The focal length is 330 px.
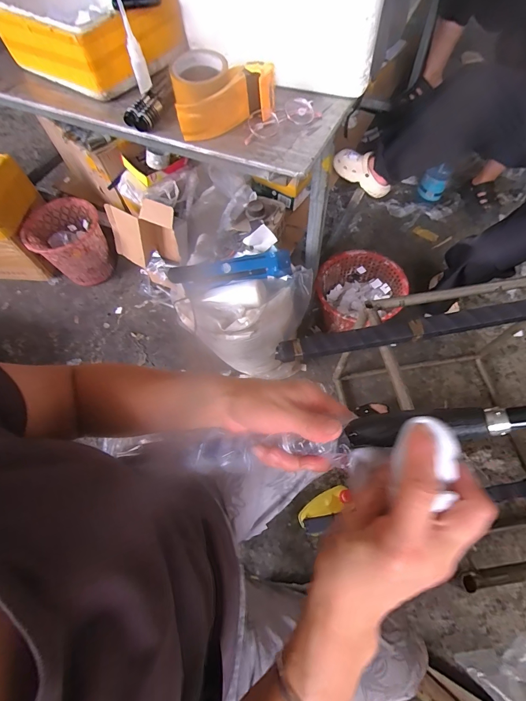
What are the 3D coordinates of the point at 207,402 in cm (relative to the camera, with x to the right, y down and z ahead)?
(-5.3, 4.9, 31.1)

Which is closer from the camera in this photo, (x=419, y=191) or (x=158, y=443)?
(x=158, y=443)

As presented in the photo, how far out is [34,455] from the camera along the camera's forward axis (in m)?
0.223

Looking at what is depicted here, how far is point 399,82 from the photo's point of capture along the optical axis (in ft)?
5.182

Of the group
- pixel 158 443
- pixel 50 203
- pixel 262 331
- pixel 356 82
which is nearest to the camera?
pixel 158 443

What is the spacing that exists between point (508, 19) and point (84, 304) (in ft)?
6.337

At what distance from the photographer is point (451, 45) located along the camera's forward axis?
52.29 inches

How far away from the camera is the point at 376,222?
153.1 centimetres

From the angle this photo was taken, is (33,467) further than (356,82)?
No

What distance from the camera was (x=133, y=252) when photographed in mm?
1296

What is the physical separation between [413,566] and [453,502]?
0.153ft

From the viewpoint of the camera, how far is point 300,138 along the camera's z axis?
1.718ft

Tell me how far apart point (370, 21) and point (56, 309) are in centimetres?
136.7

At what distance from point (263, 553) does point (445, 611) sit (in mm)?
523

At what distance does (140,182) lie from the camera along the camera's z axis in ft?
3.824

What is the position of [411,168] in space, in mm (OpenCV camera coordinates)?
(501, -616, 1109)

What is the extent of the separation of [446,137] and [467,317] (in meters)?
0.677

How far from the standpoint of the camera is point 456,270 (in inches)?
35.70

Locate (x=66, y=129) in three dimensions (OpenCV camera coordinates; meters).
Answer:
(-0.670, -0.753, 1.119)

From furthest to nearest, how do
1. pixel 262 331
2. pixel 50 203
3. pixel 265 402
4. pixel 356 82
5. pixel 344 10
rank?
pixel 50 203, pixel 262 331, pixel 356 82, pixel 344 10, pixel 265 402

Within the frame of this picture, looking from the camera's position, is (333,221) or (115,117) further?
(333,221)

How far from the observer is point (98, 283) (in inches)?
55.44

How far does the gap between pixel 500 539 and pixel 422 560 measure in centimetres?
104.0
